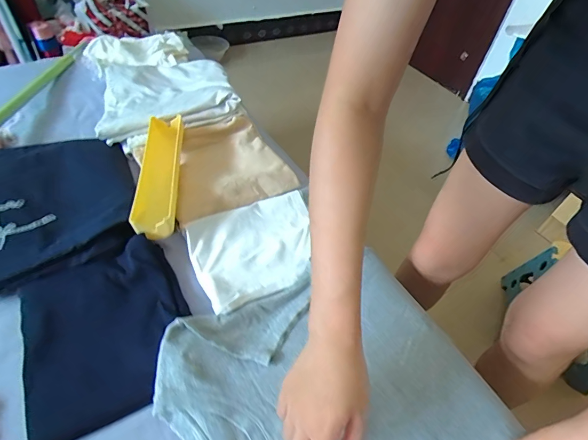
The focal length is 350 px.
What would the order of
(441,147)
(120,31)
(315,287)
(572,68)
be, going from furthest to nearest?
(441,147) → (120,31) → (572,68) → (315,287)

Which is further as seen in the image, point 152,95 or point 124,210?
point 152,95

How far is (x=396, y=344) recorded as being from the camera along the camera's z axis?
465mm

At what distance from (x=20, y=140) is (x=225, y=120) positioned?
0.380 m

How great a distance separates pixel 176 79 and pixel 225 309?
54.4 cm

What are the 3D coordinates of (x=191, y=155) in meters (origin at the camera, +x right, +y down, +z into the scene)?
(-0.197, -0.124, 0.678)

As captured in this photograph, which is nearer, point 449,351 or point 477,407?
point 477,407

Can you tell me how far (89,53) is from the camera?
0.812 meters

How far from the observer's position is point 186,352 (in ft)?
1.375

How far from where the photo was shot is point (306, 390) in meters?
0.313

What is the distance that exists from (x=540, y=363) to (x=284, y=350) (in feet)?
1.164

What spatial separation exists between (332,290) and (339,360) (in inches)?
2.35

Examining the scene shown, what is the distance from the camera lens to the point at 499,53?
1616 millimetres

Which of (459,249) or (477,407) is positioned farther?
(459,249)

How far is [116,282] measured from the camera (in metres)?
0.471

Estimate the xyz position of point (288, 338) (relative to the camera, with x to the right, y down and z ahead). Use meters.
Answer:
(-0.007, 0.156, 0.462)

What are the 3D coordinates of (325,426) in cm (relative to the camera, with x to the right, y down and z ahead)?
(2.7, 17.6, 29.9)

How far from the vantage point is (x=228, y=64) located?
184.1cm

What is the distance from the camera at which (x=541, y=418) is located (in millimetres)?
881

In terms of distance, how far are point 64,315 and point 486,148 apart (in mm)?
584

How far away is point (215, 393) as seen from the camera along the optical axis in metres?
0.408

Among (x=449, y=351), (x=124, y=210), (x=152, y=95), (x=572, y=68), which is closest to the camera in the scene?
(x=572, y=68)

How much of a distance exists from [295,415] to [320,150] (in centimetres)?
24.4
